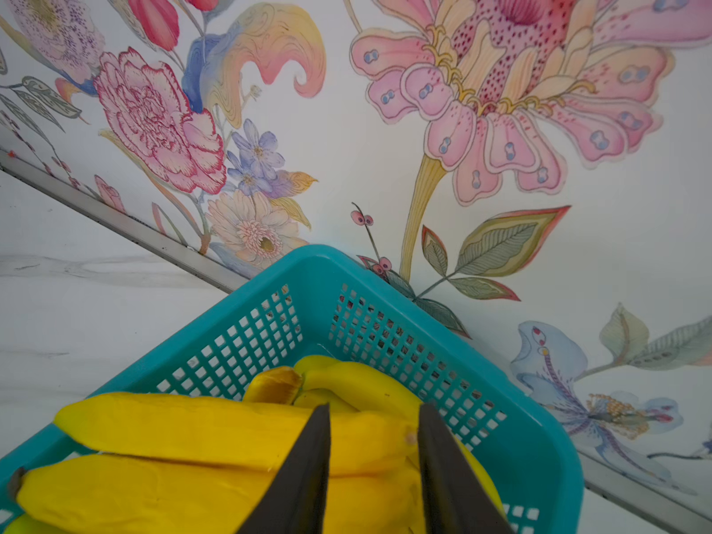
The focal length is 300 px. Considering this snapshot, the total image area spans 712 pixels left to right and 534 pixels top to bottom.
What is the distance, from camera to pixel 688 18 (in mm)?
105

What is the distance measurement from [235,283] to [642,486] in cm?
48.5

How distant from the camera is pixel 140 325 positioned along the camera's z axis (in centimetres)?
33.8

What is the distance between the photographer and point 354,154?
0.21 metres

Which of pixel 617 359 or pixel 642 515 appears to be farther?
pixel 642 515

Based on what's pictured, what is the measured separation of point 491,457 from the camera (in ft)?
0.76

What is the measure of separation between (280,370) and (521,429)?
0.18 meters

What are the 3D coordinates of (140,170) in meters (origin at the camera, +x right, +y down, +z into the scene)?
(-0.243, -0.102, 0.352)

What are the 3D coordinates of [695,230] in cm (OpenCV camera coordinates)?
(18.0, -1.8, 14.6)

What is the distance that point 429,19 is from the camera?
14.4cm

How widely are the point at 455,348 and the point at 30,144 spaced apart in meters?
0.61

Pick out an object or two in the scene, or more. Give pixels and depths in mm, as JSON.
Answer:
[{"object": "top banana", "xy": [211, 425], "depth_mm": 167}, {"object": "teal basket", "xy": [279, 314], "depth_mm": 276}]

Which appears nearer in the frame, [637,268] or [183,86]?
[637,268]

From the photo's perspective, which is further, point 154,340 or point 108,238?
point 108,238

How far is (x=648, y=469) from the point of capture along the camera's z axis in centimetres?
28.1

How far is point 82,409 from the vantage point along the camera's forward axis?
0.557 feet

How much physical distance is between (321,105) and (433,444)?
19.5 centimetres

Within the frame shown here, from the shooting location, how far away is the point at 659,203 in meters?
0.15
